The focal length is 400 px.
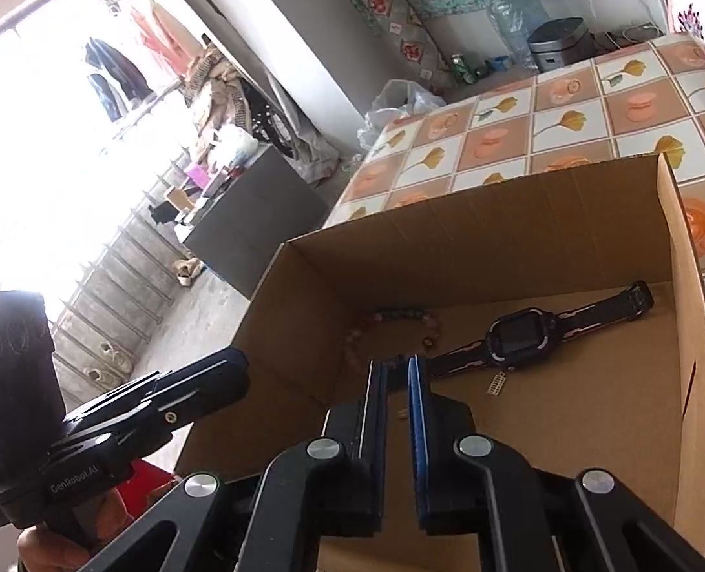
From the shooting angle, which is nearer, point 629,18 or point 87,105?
point 629,18

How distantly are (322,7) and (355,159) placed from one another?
31.12 inches

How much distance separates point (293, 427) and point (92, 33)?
2.535 metres

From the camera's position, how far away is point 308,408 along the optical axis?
33.0cm

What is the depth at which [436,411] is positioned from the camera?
9.3 cm

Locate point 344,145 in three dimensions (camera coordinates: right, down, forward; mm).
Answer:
(-48, -707, 1921)

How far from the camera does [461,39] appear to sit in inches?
66.35

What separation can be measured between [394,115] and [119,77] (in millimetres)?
1533

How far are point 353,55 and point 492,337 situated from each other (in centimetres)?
183.5

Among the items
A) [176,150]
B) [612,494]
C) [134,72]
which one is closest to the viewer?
[612,494]

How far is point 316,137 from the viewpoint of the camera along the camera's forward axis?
191.9 centimetres

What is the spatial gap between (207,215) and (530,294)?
142.3 cm

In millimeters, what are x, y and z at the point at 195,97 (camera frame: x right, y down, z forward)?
(-892, -1023, 1903)

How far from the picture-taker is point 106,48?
5.232ft

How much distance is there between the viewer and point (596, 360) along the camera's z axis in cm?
21.4

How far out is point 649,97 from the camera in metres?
0.306

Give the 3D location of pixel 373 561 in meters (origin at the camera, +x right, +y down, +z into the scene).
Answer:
(0.009, 0.179, 0.213)

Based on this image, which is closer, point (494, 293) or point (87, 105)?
point (494, 293)

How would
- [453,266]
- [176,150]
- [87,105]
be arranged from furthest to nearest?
[176,150], [87,105], [453,266]

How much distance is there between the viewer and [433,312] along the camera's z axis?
0.331 meters

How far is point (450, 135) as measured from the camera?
518 millimetres

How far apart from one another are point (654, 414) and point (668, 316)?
0.222ft
